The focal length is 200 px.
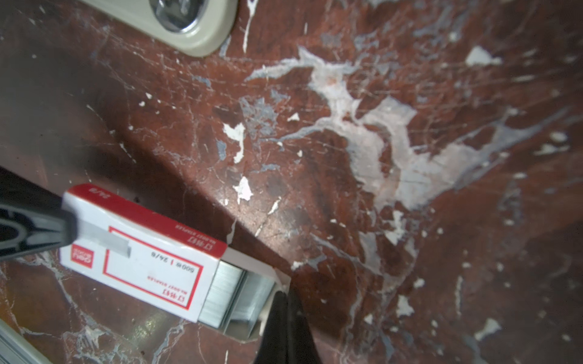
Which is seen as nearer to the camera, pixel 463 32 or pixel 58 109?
pixel 463 32

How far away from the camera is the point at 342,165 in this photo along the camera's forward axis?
0.267ft

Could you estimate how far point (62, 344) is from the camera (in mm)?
174

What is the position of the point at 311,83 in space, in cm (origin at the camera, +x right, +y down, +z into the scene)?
(1.0, -3.6, 7.9)

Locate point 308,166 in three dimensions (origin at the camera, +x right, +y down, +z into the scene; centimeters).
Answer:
(1.0, -0.7, 8.5)

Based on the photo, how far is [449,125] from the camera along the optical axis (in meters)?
0.069

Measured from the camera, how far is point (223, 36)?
8.4 centimetres

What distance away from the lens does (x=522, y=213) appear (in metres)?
0.067

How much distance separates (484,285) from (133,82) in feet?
0.568

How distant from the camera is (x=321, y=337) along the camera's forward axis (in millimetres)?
98

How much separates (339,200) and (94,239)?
10.8 cm

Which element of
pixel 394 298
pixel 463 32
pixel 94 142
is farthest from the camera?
pixel 94 142

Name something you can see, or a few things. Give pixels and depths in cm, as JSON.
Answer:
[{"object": "red-brown marble tabletop", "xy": [394, 132], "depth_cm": 7.4}]

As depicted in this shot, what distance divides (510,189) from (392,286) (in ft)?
0.167

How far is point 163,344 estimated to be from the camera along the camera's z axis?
0.439 ft

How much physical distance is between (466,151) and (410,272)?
46mm

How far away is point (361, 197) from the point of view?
81 mm
